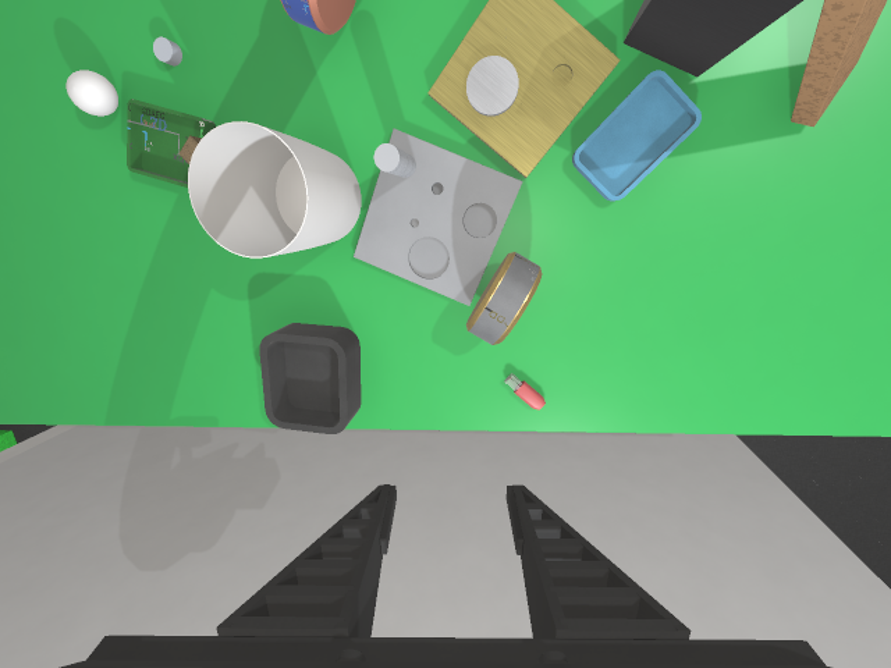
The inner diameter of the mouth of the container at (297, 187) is 96 millimeters.
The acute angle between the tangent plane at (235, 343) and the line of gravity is 90 deg.
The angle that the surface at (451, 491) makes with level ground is 90 deg.
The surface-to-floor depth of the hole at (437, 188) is 7 millimeters.
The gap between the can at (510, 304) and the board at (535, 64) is 70 millimeters.
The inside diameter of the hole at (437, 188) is 12 millimeters.
